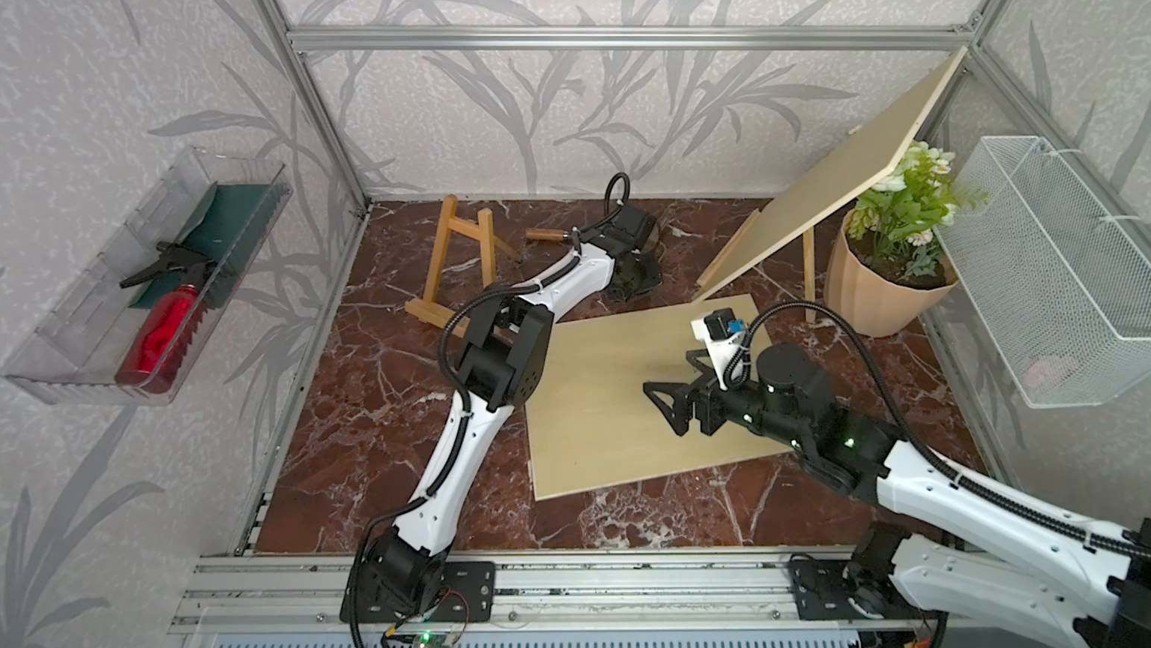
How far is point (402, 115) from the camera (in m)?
1.105
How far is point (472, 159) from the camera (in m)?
1.194
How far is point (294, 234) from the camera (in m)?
1.031
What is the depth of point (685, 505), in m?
0.825
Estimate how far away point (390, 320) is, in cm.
103.2
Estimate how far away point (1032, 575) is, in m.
0.471
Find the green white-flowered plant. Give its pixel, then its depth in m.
(906, 214), 0.840 m
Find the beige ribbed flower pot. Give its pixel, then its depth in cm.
(876, 284), 86.9 cm
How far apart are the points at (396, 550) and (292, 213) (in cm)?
65.1
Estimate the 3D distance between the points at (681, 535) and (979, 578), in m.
0.368
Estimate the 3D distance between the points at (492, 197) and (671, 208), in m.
0.401
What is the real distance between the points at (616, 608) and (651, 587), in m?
0.057
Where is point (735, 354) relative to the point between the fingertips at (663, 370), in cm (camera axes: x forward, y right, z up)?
-10.0, 7.4, 4.1
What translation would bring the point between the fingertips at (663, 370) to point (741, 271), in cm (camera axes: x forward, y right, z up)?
7.0, 12.5, 13.1
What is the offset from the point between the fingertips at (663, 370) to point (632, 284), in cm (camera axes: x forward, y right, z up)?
18.4, -3.2, 10.4
